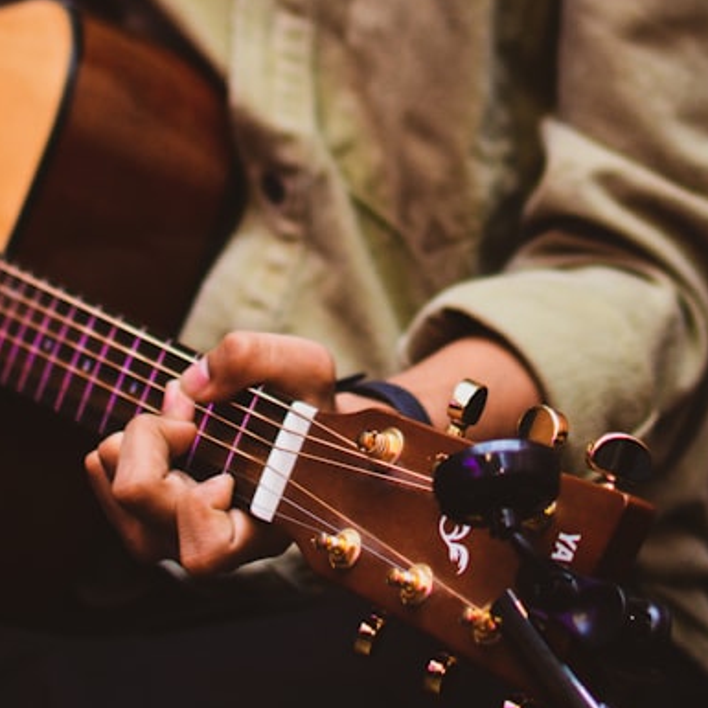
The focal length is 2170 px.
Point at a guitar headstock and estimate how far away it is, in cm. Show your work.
Position in the image: (444, 526)
Edges: (285, 501), (639, 545)
Apparent span = sqrt((639 - 285)^2 + (545 - 501)^2) = 357 px
Physical span: about 17.1 cm
Depth = focal length * physical span / apparent span = 2170 * 17.1 / 357 = 103.9 cm
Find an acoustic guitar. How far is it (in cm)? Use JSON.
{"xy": [43, 348], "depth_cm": 129.3}
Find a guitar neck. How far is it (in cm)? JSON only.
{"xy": [72, 355], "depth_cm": 127.2}
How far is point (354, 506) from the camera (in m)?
1.087
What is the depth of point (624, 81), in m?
1.300
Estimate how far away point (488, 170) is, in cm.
138.8
